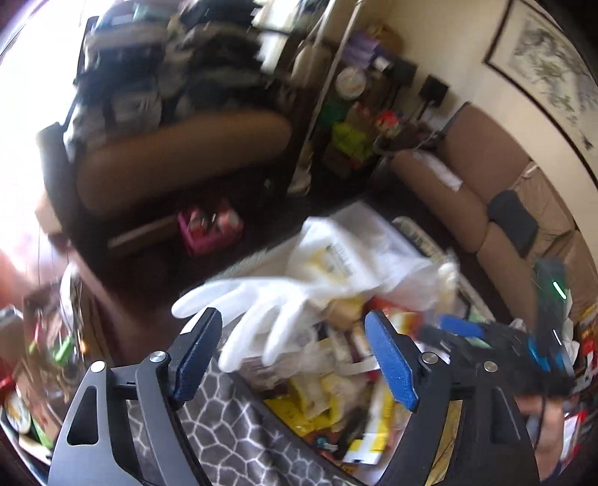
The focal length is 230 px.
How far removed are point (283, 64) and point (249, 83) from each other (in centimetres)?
30.9

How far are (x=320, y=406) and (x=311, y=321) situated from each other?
0.306 feet

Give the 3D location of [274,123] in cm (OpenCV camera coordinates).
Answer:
(-6.7, -42.1, 70.0)

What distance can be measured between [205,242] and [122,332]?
428mm

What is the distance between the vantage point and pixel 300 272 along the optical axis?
280mm

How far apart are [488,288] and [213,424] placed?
1.22m

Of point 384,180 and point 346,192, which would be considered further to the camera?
point 346,192

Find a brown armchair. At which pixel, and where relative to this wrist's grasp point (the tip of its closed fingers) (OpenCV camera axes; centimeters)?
(179,149), offset (-30.1, -29.6, 38.4)

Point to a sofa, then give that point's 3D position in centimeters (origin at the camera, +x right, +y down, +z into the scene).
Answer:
(467, 179), at (112.5, -44.6, 113.8)

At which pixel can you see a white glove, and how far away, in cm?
(269,310), 19.2 cm

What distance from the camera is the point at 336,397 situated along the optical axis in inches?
7.35

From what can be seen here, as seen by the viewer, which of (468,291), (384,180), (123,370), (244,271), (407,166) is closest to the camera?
(123,370)

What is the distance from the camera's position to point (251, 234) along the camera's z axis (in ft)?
3.03

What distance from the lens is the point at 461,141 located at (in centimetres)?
111.3

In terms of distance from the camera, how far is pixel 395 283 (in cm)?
26.2

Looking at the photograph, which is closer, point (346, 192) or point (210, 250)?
point (210, 250)

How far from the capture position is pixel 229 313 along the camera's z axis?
0.637 feet

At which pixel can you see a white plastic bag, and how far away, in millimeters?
[347, 257], 262 millimeters

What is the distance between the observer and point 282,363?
196mm

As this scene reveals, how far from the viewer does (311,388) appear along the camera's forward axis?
19.5 centimetres

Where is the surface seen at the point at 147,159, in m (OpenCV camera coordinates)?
(-0.367, -0.224, 0.463)
